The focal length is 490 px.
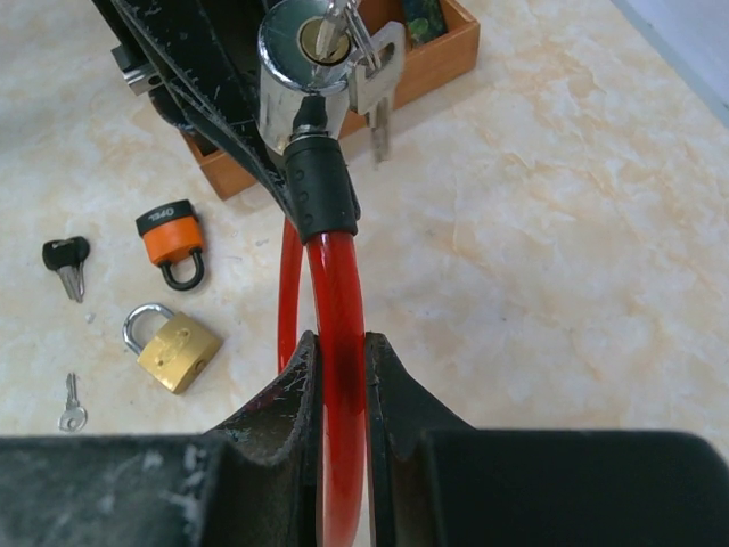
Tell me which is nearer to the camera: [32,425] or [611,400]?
[611,400]

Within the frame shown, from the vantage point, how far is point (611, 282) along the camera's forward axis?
0.36 meters

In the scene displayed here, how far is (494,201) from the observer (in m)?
0.39

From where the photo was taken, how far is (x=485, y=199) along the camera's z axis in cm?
39.6

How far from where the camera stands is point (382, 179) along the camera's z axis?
41.3 cm

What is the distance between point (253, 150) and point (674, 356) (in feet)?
1.03

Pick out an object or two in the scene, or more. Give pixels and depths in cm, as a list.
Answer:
- wooden tray (431, 47): 40.4 cm

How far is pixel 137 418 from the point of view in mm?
347

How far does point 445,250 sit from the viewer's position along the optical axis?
0.38 m

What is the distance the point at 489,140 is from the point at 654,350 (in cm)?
20.8

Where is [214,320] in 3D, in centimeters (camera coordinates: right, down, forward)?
(-11.3, 3.6, 37.3)

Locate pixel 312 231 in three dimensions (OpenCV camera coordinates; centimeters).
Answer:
(-1.3, -1.0, 12.0)

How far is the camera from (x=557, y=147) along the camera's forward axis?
1.347ft

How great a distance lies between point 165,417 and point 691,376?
36.1 cm

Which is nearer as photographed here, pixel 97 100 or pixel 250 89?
pixel 250 89

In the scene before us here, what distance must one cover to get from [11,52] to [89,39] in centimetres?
8.7

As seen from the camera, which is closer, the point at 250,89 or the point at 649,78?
the point at 250,89

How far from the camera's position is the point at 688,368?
1.071ft
